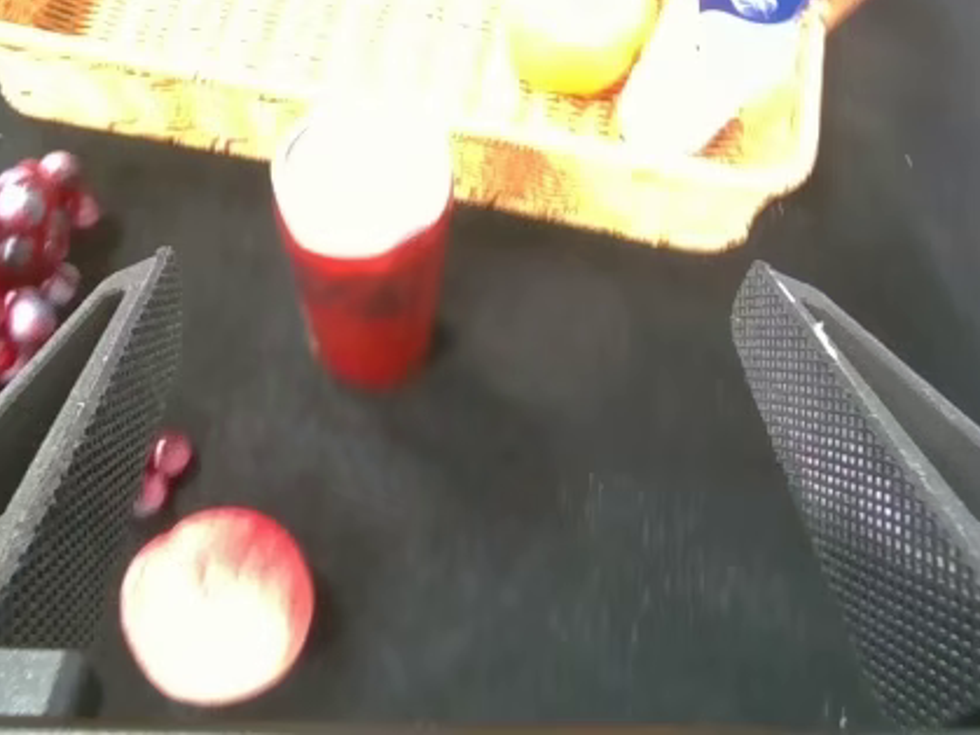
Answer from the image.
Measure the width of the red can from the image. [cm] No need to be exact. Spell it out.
five centimetres

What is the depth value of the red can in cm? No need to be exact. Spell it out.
twenty-three centimetres

